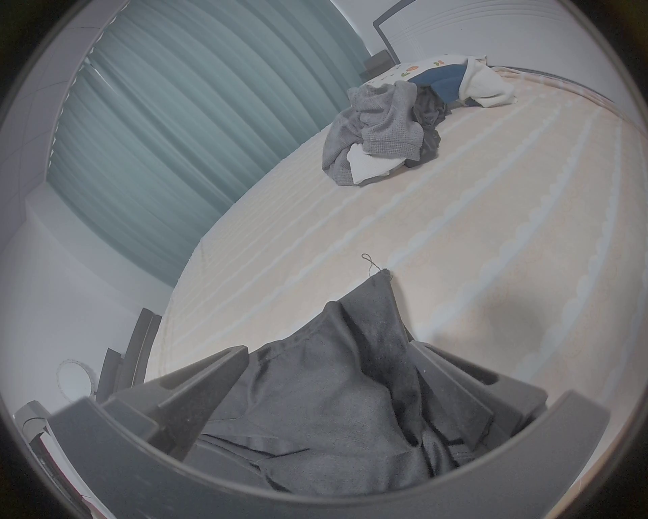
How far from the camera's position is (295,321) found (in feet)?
0.693

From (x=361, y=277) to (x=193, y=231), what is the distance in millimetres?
1957

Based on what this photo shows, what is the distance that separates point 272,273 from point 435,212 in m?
0.266

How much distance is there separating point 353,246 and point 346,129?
9.91 inches

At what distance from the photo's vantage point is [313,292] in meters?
0.222

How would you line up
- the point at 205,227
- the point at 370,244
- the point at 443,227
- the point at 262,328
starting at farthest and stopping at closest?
the point at 205,227 → the point at 262,328 → the point at 370,244 → the point at 443,227

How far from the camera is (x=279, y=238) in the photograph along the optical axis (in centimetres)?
36.6

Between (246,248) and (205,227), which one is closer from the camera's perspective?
(246,248)

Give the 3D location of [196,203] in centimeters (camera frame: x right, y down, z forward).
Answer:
(-118.2, -52.6, 136.4)

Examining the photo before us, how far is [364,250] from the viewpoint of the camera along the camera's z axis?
0.694ft

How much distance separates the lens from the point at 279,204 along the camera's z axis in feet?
1.651

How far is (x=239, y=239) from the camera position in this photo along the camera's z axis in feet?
1.811

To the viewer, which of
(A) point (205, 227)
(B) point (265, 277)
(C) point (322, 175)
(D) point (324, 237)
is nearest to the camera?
(D) point (324, 237)

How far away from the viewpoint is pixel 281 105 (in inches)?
40.00

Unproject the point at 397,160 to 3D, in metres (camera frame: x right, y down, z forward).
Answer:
(0.112, -0.151, 0.232)

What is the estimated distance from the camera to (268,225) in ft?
1.502

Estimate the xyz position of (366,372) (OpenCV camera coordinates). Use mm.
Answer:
(34, 89, 123)

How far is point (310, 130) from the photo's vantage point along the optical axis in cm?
117.9

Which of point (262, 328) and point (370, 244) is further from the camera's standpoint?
point (262, 328)

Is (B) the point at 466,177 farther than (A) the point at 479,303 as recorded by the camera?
Yes

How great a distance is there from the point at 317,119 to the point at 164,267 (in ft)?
7.666

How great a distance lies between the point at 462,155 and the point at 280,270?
34.6 centimetres

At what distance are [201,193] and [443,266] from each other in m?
1.793
